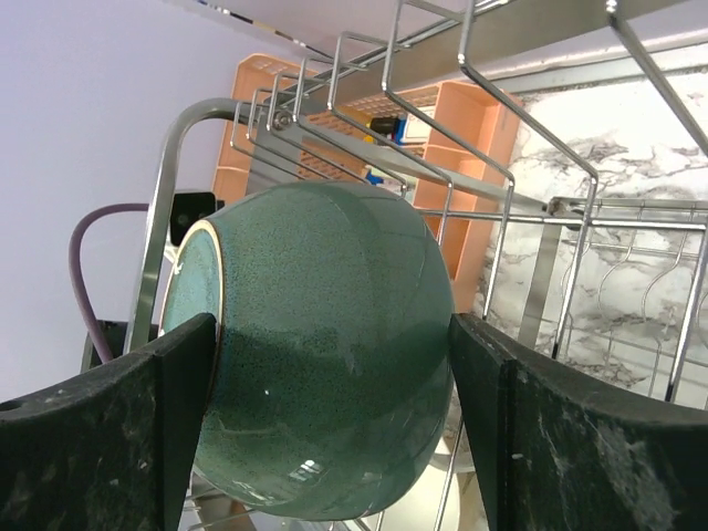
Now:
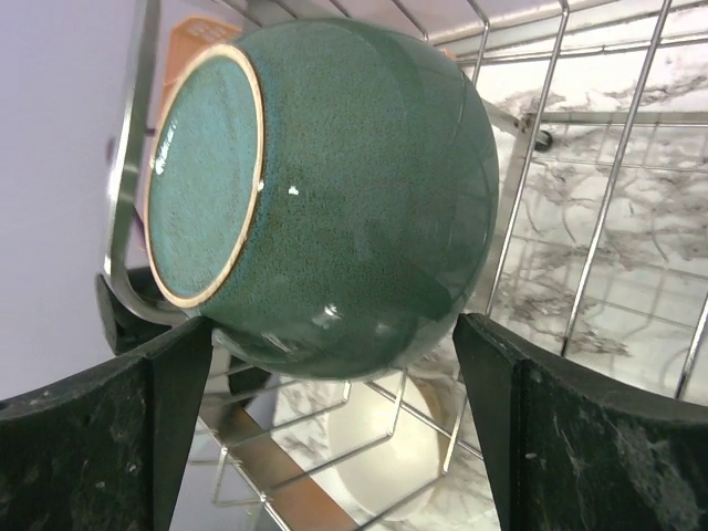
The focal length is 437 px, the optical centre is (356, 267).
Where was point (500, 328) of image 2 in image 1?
on the gripper
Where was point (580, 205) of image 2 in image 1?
[634, 268]
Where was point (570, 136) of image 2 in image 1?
[629, 192]
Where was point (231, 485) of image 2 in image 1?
hidden
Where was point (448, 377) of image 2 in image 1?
hidden
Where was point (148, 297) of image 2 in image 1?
hidden
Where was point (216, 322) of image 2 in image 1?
moved
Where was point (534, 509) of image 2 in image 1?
on the gripper
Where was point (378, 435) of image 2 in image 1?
hidden
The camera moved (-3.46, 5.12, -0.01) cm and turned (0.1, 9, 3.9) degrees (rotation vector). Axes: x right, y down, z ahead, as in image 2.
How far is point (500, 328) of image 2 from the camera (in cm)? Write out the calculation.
In image 1: it moves with the camera, so can't triangulate
Depth ≈ 12.5 cm
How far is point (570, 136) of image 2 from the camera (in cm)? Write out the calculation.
In image 1: (629, 192)
Lens distortion: small
Without the rotation = (629, 192) rotated by (-0.1, -9, -3.9) degrees = (536, 184)
Disparity in y = 184 - 136 = 48 px
Pixels from centre = 184 - 267 = -83 px
Depth = (focal length × move down - pixels from centre × move ahead) / disparity = (437 × 5.12 - (-83) × (-0.01)) / 48 = (2237.44 - 0.83) / 48 = 2236.61 / 48 = 46.6 cm
